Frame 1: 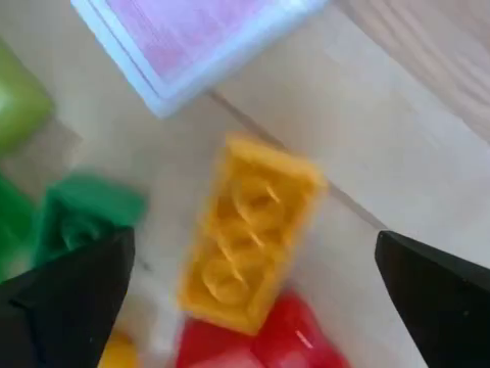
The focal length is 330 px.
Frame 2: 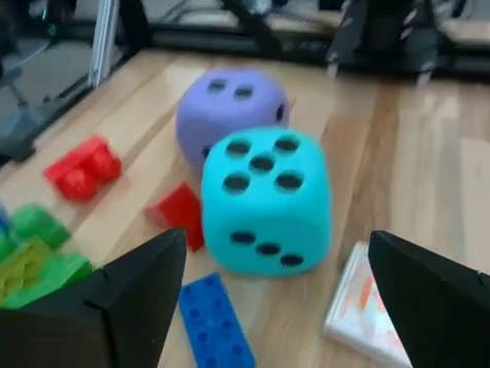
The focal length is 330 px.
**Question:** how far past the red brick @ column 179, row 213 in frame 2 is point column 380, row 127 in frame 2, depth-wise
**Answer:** 88 mm

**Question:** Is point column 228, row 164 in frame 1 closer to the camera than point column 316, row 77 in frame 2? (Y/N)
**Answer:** Y

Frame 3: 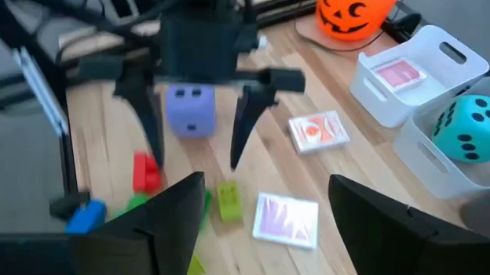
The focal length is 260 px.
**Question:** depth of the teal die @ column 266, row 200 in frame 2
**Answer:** 196 mm

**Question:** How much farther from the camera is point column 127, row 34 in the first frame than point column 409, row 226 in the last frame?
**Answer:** 24 mm

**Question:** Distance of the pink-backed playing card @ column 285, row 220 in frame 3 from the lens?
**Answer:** 377 mm

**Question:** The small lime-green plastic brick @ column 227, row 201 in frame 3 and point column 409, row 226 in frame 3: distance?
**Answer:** 345 mm

